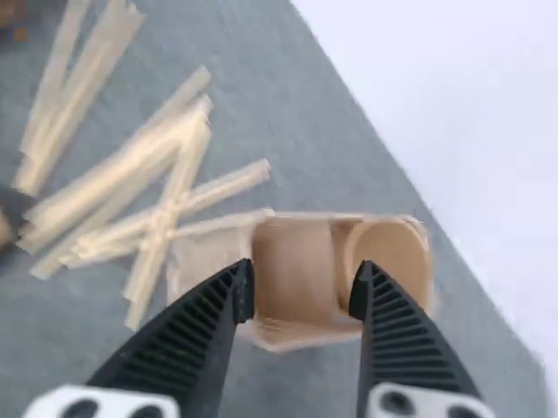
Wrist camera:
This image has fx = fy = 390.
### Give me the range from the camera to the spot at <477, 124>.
424 mm

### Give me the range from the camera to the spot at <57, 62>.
327 mm

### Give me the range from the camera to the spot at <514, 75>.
373 mm

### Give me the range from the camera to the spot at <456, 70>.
404 mm

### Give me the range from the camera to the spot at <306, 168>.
448 mm

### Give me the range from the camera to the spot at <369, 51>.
452 mm

